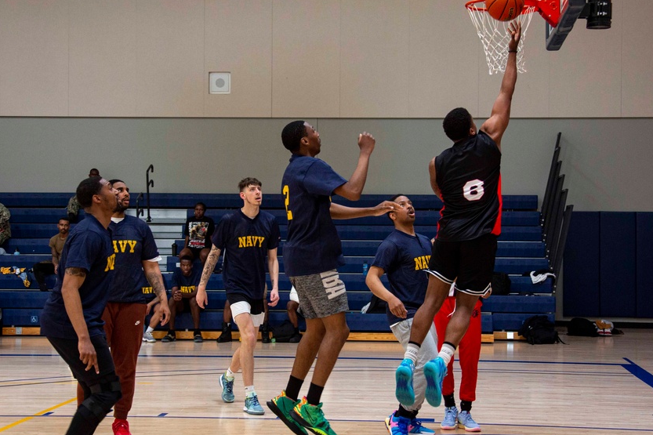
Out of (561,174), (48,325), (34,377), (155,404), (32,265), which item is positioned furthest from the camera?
(561,174)

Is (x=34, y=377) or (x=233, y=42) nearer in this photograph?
(x=34, y=377)

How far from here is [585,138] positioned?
16.1 m

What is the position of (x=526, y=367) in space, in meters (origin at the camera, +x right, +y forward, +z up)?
(2.44, 9.51, -1.84)

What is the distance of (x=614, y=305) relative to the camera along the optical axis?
15561 millimetres

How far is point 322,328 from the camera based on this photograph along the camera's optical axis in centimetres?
483

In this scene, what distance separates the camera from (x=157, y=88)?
16387 mm

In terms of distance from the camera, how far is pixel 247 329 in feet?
21.7

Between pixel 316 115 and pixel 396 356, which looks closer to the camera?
pixel 396 356

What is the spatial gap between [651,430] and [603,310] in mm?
10142

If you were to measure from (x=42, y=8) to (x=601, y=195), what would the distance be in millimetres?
12342

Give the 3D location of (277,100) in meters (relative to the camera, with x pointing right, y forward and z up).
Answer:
(-1.05, 16.38, 2.47)

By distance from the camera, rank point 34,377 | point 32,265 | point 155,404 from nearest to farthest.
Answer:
point 155,404 → point 34,377 → point 32,265

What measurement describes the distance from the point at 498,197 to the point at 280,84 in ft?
38.7

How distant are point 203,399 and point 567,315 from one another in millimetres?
10401

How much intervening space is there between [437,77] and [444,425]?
11.4 meters

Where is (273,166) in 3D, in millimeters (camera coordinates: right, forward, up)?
(-1144, 16537, 1091)

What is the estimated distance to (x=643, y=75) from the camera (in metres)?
15.9

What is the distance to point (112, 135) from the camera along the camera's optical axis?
16.5 metres

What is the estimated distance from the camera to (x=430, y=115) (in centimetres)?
1625

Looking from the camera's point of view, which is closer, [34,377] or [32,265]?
[34,377]

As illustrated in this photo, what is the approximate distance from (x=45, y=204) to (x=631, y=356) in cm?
1154

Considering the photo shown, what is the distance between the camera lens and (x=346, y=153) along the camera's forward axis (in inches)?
647
